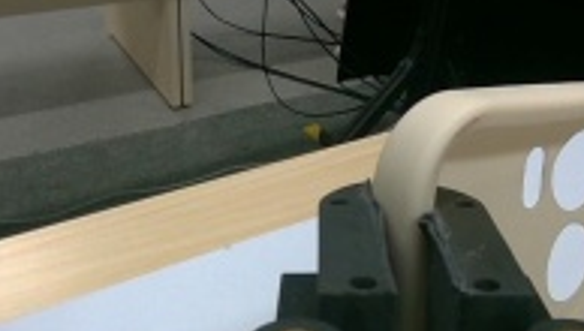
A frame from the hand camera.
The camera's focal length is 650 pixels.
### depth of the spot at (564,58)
1293 mm

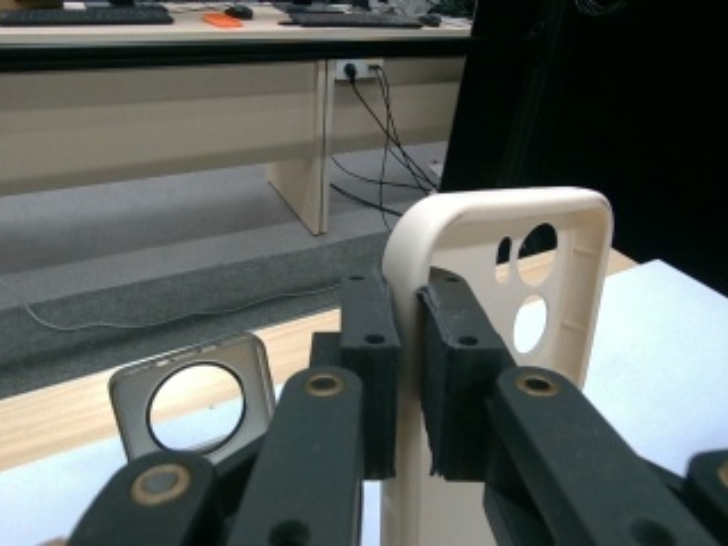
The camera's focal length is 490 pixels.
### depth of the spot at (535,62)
1366 mm

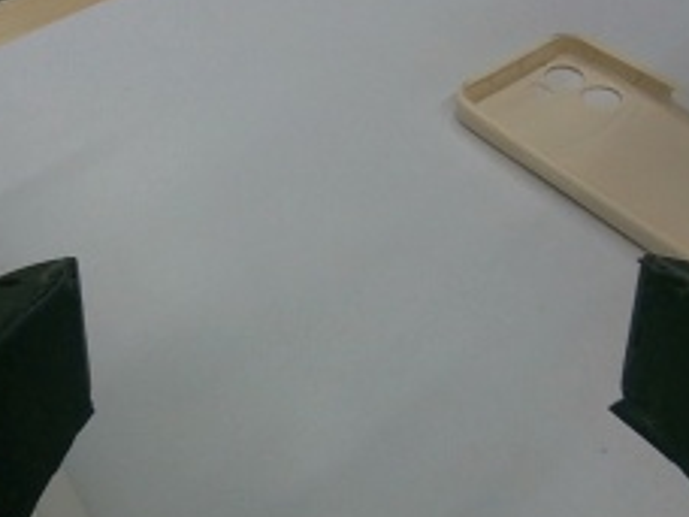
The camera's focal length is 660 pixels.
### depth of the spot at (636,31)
339 mm

